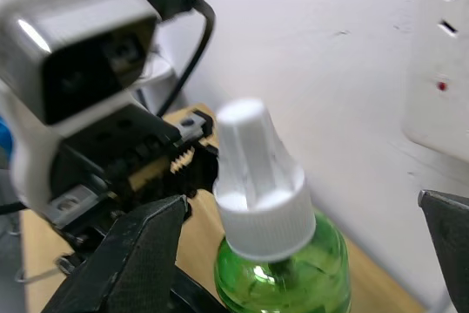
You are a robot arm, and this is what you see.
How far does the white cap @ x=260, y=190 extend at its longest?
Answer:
5.0 centimetres
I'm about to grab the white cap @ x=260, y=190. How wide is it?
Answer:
2.8 centimetres
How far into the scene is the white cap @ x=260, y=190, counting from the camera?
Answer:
9.8 centimetres
